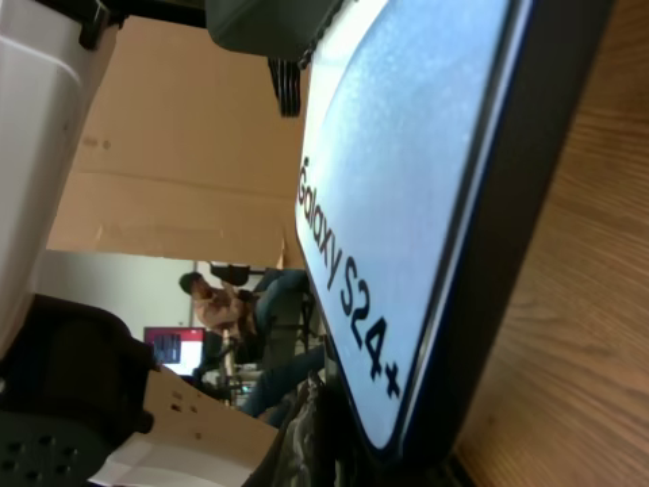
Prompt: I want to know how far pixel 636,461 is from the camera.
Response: approximately 27.1cm

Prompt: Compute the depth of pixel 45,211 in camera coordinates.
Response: approximately 21.8cm

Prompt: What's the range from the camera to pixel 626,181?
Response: approximately 29.1cm

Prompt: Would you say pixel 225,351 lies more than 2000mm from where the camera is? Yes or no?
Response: yes

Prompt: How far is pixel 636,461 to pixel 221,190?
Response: approximately 73.6cm

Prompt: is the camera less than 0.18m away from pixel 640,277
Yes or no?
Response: no

